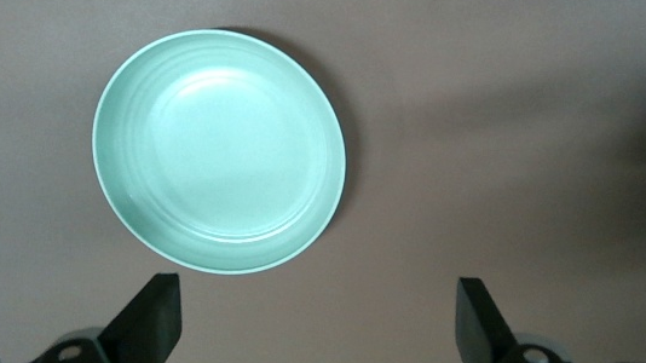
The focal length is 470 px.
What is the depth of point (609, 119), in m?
0.368
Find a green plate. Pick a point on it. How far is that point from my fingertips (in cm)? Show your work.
Where the fingertips would meet: pixel (319, 299), depth ~ 16.4 cm
Green plate: pixel (219, 144), depth ~ 38.3 cm
Forward = object depth - fingertip depth = 38.3 - 16.4 = 21.9 cm
Right of the fingertips ~ -9.5 cm
Down from the fingertips ~ -4.4 cm
Straight-line distance = sqrt(forward**2 + right**2 + down**2) = sqrt(21.9**2 + (-9.5)**2 + (-4.4)**2) = 24.3 cm
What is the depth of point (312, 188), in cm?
38.5
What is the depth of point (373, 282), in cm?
41.5
